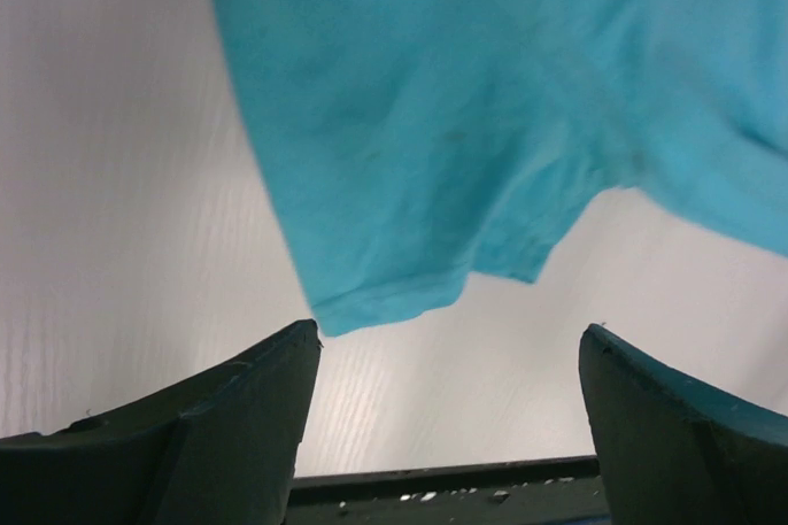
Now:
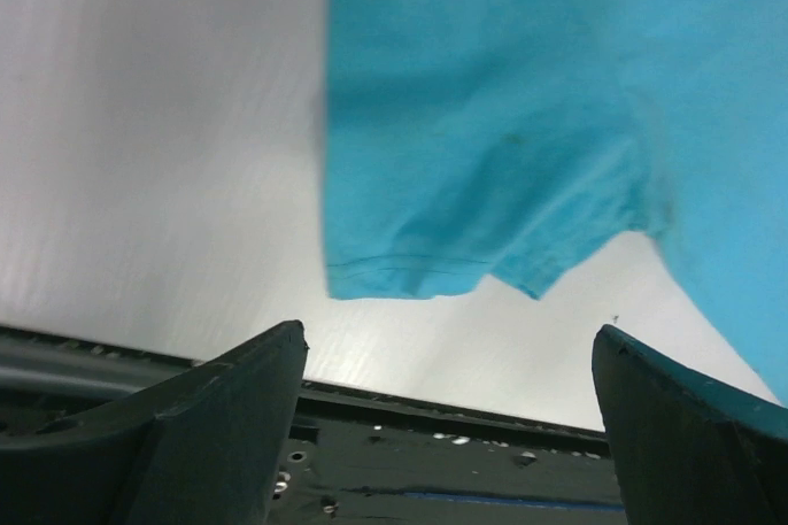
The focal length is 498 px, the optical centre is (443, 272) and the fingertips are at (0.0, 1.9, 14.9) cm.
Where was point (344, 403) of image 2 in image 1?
[307, 487]
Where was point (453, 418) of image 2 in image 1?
[418, 475]
